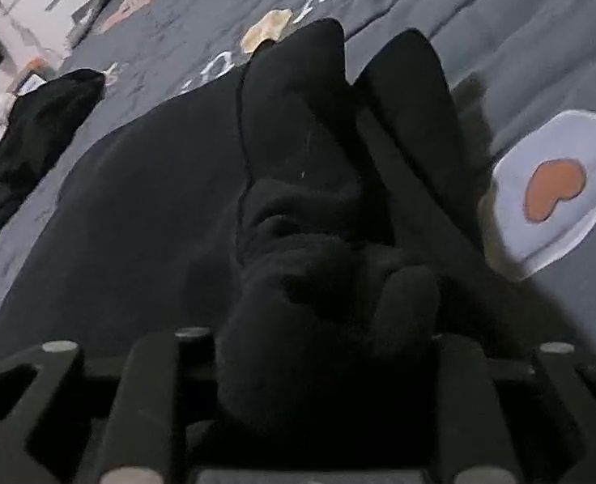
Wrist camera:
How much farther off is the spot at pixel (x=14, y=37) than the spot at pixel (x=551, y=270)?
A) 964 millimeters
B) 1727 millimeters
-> B
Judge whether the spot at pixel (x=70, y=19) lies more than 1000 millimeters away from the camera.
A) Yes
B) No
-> A
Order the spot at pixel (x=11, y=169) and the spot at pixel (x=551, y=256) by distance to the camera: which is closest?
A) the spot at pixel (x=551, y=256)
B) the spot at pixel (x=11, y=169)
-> A
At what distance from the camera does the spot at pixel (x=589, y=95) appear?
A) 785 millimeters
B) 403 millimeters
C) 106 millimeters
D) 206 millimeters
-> D
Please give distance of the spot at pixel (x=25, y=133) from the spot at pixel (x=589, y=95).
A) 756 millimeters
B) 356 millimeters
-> A
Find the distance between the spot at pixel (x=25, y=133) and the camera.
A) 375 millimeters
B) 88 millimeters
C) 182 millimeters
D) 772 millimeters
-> D
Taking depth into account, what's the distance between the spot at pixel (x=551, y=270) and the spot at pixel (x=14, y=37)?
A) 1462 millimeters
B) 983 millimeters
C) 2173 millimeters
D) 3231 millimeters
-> C
